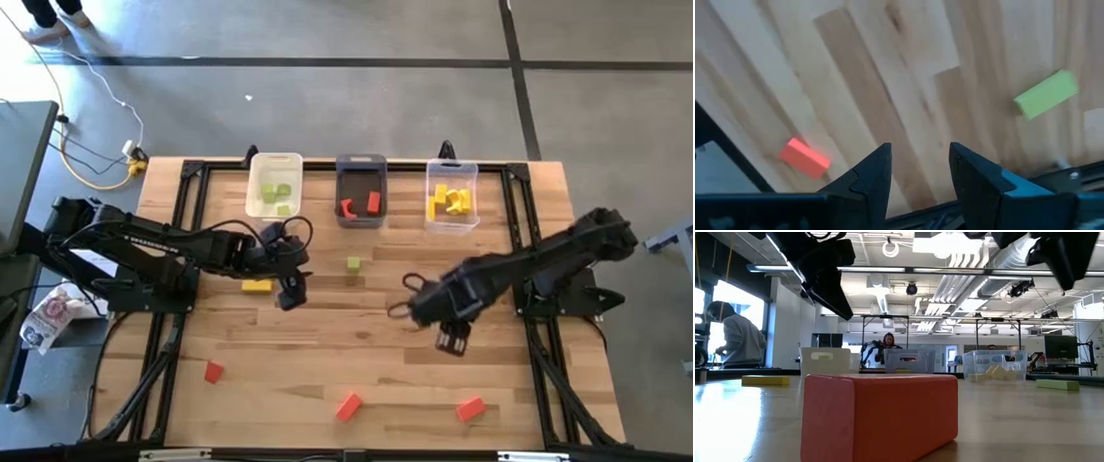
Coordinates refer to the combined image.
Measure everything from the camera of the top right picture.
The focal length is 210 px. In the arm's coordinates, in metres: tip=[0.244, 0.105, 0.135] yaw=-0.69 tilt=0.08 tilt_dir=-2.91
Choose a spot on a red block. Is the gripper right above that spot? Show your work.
Red block: pixel (804, 157)
Going straight down, the gripper lands at: (918, 79)
Gap right in the picture: about -0.147 m
Gap up in the picture: about -0.101 m
Picture right, in the arm's axes = (cos(yaw), sin(yaw)) = (cos(-0.69), sin(-0.69)) = (0.771, -0.637)
Picture up, in the arm's axes = (-sin(yaw), cos(yaw)) = (0.637, 0.771)
Move = gap right * picture right + gap up * picture up = -0.147 * (0.771, -0.637) + (-0.101) * (0.637, 0.771) = (-0.178, 0.016) m
Goal = tip + move = (0.244, 0.105) + (-0.178, 0.016) = (0.066, 0.121) m
Distance to move = sqrt((-0.178)^2 + 0.016^2) = 0.179 m
Lined up (within 0.02 m)? 0.179 >= 0.02, so no
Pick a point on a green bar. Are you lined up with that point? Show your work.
Green bar: pixel (1044, 94)
Going straight down, the gripper lands at: (918, 79)
Gap right in the picture: about 0.145 m
Gap up in the picture: about -0.012 m
Picture right, in the arm's axes = (cos(yaw), sin(yaw)) = (cos(-0.69), sin(-0.69)) = (0.771, -0.637)
Picture up, in the arm's axes = (-sin(yaw), cos(yaw)) = (0.637, 0.771)
Move = gap right * picture right + gap up * picture up = 0.145 * (0.771, -0.637) + (-0.012) * (0.637, 0.771) = (0.104, -0.102) m
Goal = tip + move = (0.244, 0.105) + (0.104, -0.102) = (0.348, 0.003) m
Distance to move = sqrt(0.104^2 + (-0.102)^2) = 0.146 m
Lined up (within 0.02 m)? 0.146 >= 0.02, so no
